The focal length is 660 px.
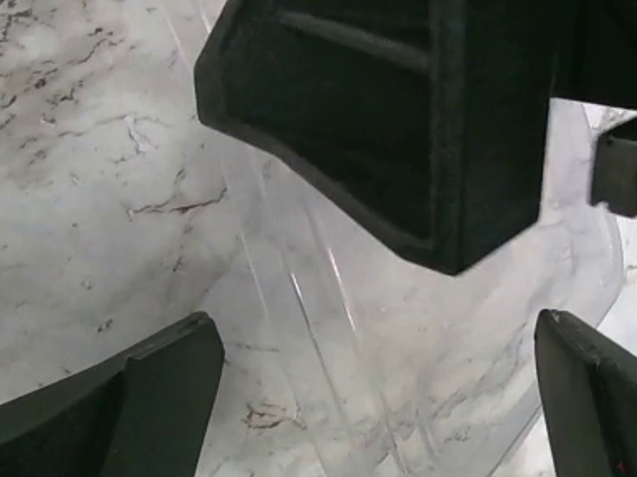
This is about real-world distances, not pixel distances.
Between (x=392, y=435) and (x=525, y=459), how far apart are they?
6.7 cm

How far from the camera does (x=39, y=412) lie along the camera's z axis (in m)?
0.09

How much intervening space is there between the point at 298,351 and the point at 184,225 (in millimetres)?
54

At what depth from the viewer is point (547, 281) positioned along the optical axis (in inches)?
10.52

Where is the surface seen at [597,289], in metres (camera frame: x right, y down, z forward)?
(0.125, 0.023, 0.282)

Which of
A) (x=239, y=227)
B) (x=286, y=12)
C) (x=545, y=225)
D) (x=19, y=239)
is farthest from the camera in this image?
(x=545, y=225)

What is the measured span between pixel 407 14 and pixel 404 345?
16.2 centimetres

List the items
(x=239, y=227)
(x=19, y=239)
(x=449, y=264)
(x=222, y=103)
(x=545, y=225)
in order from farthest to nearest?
(x=545, y=225) > (x=239, y=227) > (x=19, y=239) > (x=222, y=103) > (x=449, y=264)

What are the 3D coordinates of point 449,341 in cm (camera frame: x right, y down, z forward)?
(4.9, 3.9, 24.3)

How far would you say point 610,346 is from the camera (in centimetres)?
11.1

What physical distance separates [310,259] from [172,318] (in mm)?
47

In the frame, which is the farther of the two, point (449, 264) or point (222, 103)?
point (222, 103)

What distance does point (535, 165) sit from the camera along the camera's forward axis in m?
0.08

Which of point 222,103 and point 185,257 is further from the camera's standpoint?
point 185,257

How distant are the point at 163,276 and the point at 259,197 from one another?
38 mm

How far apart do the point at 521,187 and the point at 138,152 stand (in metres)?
0.14

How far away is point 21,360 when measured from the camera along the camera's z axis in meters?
0.18

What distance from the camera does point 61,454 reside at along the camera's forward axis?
8.5 cm

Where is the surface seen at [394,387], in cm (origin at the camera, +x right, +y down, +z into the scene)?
(2.7, 5.2, 23.0)

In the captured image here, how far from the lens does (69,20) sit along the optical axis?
18.9cm

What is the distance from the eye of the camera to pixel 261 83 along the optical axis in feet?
0.39

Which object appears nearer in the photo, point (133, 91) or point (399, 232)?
point (399, 232)

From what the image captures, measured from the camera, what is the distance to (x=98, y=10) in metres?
0.19
